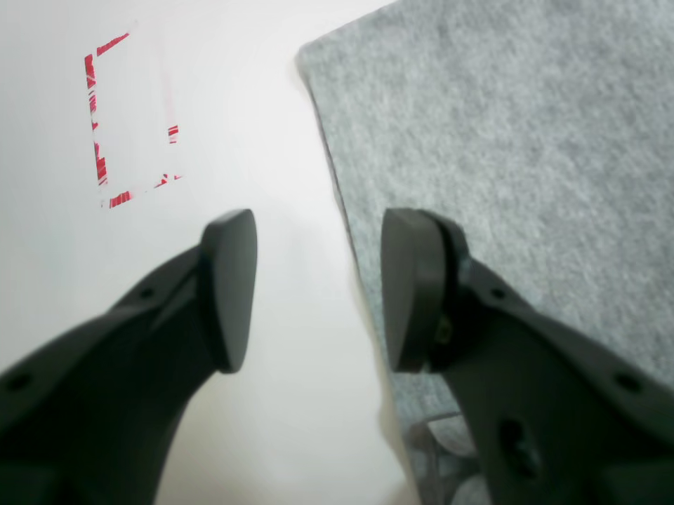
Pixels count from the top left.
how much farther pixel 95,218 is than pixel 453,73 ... 79 millimeters.
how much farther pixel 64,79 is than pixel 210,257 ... 266 millimeters.
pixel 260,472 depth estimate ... 204 millimeters.
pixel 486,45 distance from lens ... 215 millimeters.
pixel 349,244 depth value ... 215 millimeters.
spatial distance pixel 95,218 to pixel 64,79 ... 163 millimeters.
